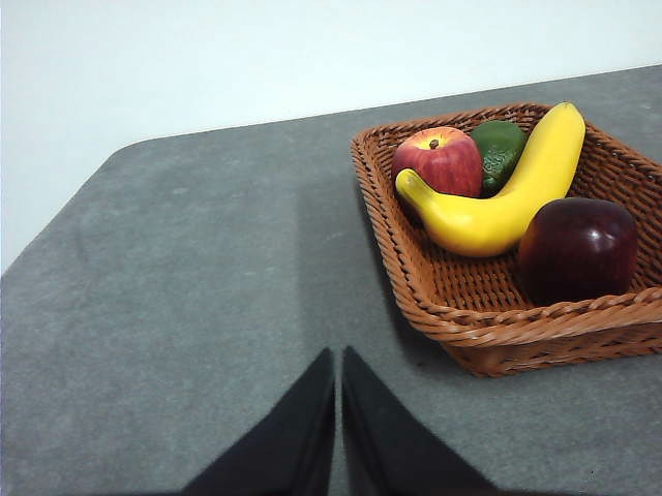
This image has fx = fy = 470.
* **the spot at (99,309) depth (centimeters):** 35
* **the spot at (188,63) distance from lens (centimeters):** 65
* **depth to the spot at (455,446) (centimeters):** 23
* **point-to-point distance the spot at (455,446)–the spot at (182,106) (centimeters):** 61
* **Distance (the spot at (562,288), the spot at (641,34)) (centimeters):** 64
